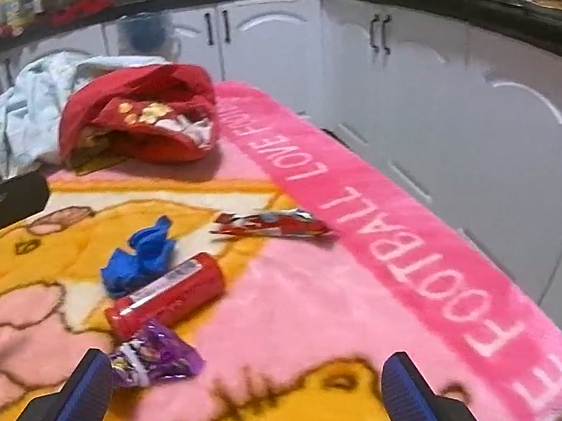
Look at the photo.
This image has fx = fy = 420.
(1) Would the red garment seen at 157,114 slide through a gap that the red cylindrical bottle seen at 191,284 only barely fits through?
Solution: no
(2) Want the red cylindrical bottle seen at 191,284 closer to the image centre? Push it from which side, left or right?
Solution: left
(3) Should the robot plan a wider path for the red cylindrical bottle seen at 191,284 than for the red garment seen at 157,114?
Solution: no
(4) Suppose I mirror this picture across its vertical axis. Would the red cylindrical bottle seen at 191,284 then appear on the right or left?
Solution: right
